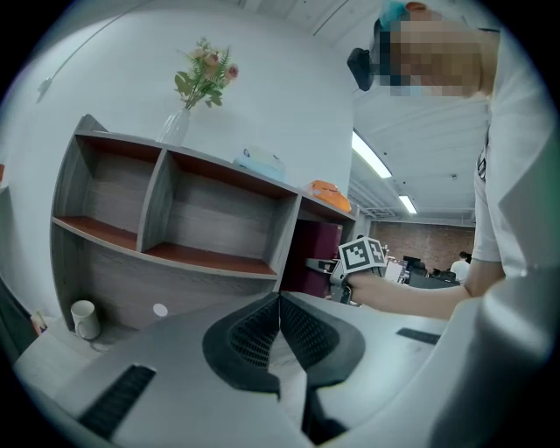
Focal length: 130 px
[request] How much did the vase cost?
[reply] Can't tell from the photo.
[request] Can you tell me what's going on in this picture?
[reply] A fisheye view past a gripper shows a grey wooden shelf unit with a few items on and in it, while a person in a white top stands at the right using another device with black-and-white square markers.
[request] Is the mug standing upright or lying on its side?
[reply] The mug is standing upright.
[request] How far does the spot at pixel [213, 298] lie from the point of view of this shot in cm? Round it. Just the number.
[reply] 36
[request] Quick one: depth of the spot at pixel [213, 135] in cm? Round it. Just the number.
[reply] 33
